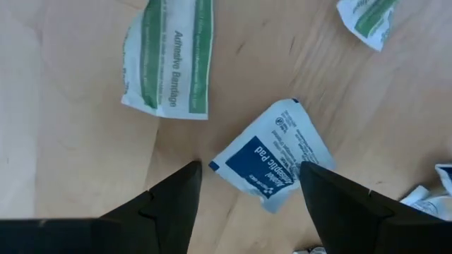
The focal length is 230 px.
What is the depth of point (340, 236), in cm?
7.4
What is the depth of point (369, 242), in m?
0.061
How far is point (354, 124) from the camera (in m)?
0.097
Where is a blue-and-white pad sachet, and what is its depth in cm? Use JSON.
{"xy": [272, 155], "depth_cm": 9.5}
